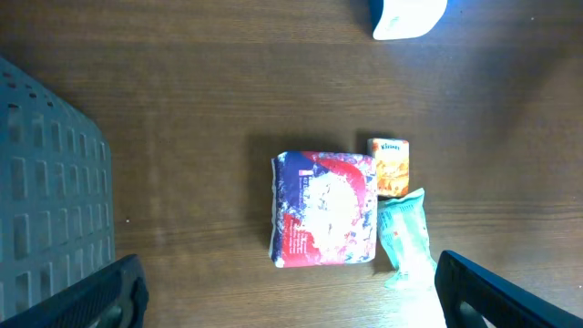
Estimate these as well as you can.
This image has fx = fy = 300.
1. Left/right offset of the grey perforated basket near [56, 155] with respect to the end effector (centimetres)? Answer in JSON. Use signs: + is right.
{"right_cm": -20.2}
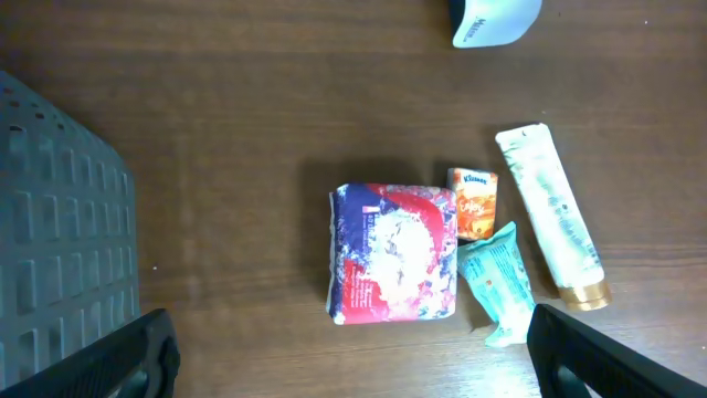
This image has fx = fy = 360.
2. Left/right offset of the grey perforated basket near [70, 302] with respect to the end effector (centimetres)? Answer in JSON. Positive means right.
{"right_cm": -18.6}
